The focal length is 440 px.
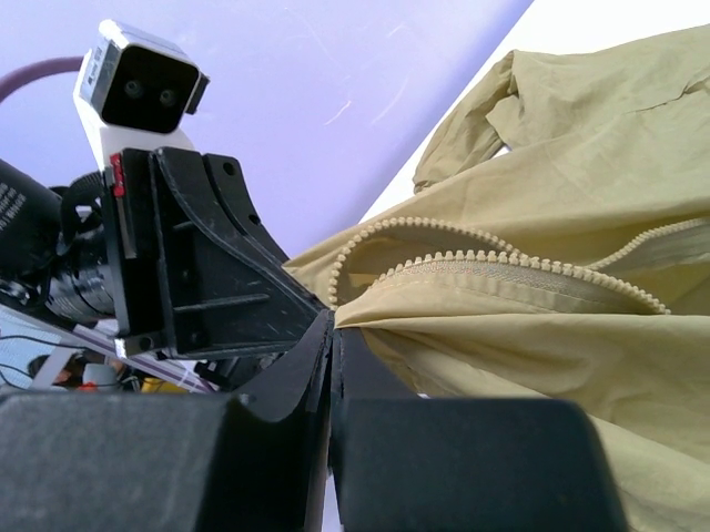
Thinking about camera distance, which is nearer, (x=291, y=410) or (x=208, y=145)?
(x=291, y=410)

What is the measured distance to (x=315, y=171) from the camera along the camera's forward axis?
2.489 feet

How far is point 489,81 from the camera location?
546mm

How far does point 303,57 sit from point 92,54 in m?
0.535

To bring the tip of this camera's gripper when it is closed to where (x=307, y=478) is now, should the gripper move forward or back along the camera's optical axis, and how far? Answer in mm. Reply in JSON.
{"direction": "back", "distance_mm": 86}

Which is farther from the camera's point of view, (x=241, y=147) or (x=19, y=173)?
(x=241, y=147)

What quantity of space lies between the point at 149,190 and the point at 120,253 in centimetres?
3.2

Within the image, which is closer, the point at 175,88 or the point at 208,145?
the point at 175,88

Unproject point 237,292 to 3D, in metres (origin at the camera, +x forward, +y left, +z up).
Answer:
(0.196, 0.053, -0.009)

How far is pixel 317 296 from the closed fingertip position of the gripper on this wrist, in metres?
0.037

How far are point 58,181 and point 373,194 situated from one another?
497 millimetres

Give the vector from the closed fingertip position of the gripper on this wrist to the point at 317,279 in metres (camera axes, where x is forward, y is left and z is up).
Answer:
(0.037, 0.010, 0.013)

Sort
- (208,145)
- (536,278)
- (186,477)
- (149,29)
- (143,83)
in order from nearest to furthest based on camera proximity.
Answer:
(186,477), (536,278), (143,83), (149,29), (208,145)

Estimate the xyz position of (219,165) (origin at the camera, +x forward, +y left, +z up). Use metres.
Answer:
(0.224, 0.071, 0.055)

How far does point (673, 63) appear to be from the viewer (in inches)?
14.67

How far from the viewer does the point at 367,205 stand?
80.5 centimetres

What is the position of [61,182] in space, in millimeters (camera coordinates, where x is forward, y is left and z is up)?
(629, 430, 132)

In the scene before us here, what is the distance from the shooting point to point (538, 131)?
0.450 m

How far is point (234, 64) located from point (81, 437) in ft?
2.408

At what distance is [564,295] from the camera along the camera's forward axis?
6.02 inches

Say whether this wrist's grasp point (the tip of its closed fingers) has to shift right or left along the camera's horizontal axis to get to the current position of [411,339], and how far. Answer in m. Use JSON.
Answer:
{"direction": "right", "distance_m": 0.025}

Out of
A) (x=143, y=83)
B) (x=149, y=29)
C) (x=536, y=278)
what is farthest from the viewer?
(x=149, y=29)

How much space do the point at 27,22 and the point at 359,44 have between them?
448 millimetres

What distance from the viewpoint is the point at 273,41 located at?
0.663 m

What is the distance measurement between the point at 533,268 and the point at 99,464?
0.472ft

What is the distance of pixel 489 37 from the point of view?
72.7 cm

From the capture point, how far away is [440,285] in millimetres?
148
